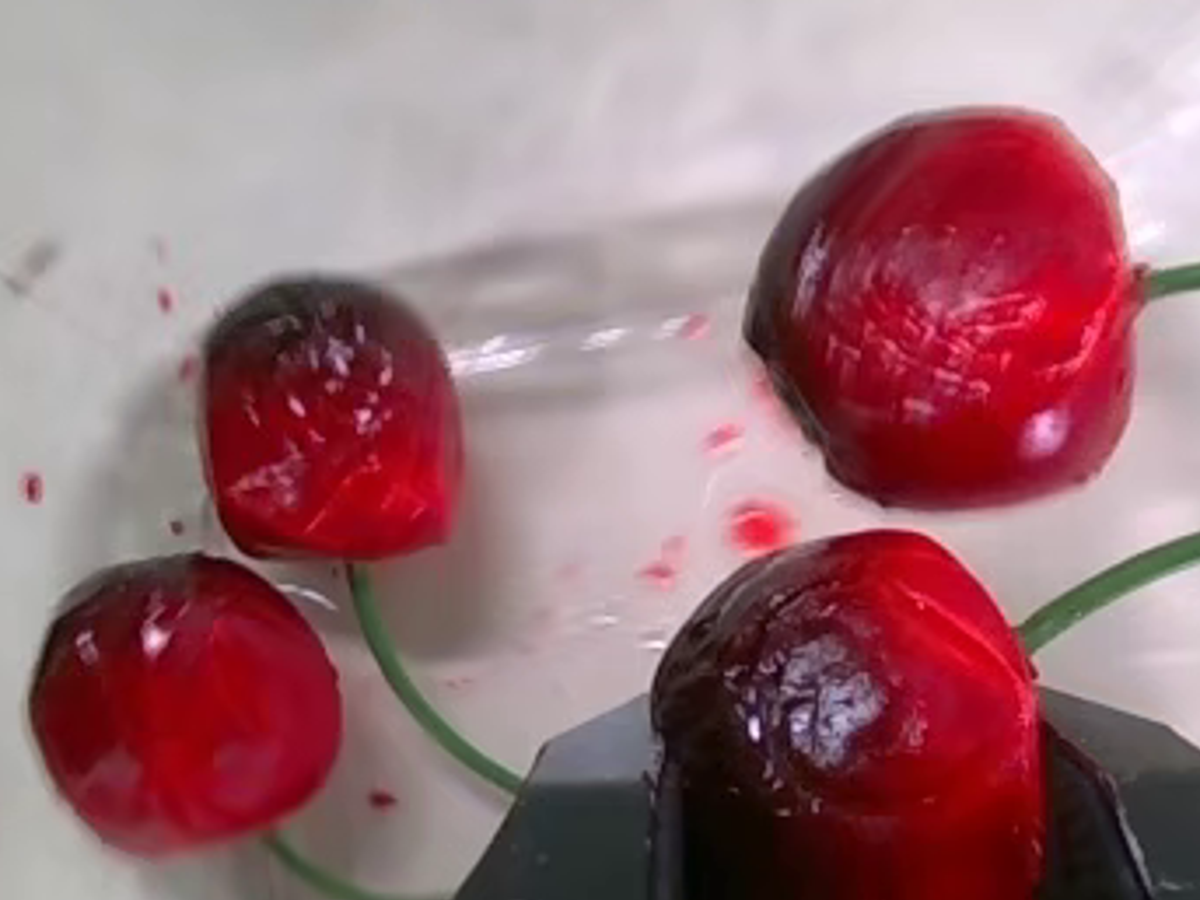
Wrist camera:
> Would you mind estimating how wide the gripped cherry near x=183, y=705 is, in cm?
2.9 centimeters
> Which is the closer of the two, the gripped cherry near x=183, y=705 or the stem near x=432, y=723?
the gripped cherry
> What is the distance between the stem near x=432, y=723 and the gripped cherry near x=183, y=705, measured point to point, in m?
0.032 meters
